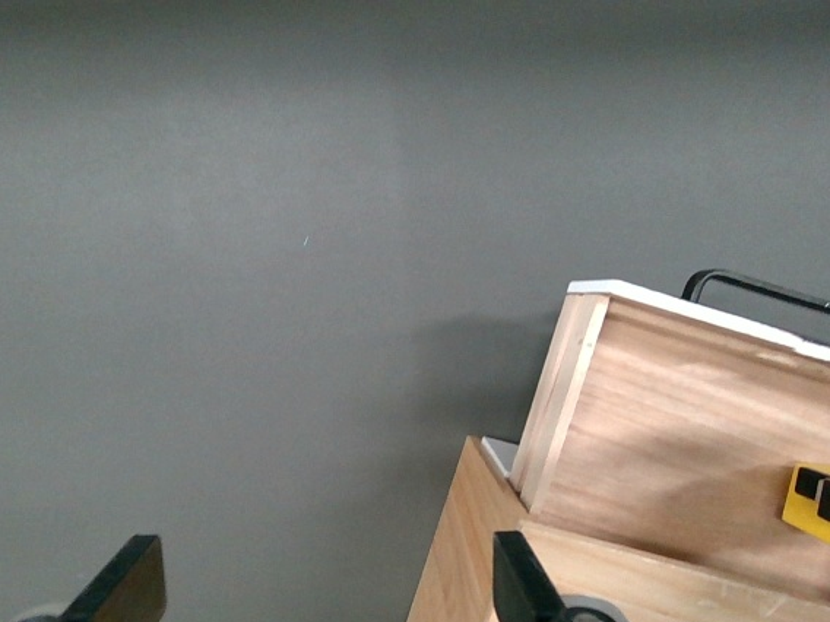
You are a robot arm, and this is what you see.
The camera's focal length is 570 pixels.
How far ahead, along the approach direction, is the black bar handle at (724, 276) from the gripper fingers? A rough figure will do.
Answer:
approx. 270 mm
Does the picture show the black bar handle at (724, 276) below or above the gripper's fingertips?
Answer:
above
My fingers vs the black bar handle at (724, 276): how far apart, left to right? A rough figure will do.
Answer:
279 mm right
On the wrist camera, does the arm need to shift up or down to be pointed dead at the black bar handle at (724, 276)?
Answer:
up
